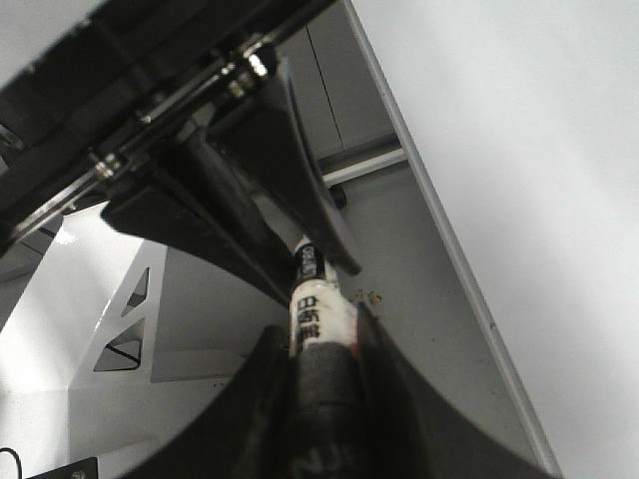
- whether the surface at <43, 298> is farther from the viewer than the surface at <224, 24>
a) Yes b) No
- a
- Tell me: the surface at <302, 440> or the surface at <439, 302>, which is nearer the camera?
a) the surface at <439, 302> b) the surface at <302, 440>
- b
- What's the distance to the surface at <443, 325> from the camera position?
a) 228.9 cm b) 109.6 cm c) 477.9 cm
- b
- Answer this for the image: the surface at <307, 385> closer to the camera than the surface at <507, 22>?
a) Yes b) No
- a
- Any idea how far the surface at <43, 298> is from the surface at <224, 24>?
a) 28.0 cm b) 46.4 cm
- b
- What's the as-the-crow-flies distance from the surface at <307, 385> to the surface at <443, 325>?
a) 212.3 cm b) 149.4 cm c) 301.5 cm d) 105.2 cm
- d
